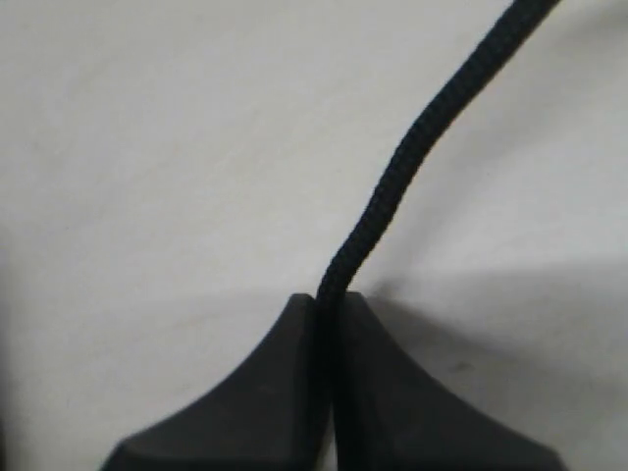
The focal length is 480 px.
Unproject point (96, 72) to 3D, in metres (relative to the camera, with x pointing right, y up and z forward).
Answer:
(-0.078, 0.052, 0.176)

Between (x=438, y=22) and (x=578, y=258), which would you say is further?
(x=438, y=22)

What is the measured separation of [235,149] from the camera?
0.14m

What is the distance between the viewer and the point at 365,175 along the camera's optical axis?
0.411 ft

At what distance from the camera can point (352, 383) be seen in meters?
0.08

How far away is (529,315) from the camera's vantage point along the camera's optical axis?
0.10m

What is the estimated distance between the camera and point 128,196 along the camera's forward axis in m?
0.16

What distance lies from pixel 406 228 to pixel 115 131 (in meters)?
0.11

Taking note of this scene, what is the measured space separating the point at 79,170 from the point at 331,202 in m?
0.10

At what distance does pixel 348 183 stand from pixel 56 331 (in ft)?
0.36

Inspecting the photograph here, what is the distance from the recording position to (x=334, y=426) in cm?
11.2

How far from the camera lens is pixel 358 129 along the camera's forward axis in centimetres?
12.8

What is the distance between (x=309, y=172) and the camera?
0.434 feet

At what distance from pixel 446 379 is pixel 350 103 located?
7.3 centimetres

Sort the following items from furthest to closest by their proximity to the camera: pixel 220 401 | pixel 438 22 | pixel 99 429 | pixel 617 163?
pixel 99 429 > pixel 438 22 > pixel 617 163 > pixel 220 401

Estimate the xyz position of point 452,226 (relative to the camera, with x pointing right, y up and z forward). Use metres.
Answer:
(0.033, -0.002, 0.114)

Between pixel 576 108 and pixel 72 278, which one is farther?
pixel 72 278

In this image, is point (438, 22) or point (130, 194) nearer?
point (438, 22)

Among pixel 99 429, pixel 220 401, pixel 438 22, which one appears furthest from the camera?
pixel 99 429

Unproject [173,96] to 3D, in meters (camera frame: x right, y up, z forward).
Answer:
(-0.045, 0.039, 0.158)

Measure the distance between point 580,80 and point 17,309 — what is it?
18.4 centimetres

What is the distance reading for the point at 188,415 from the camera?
0.210 feet
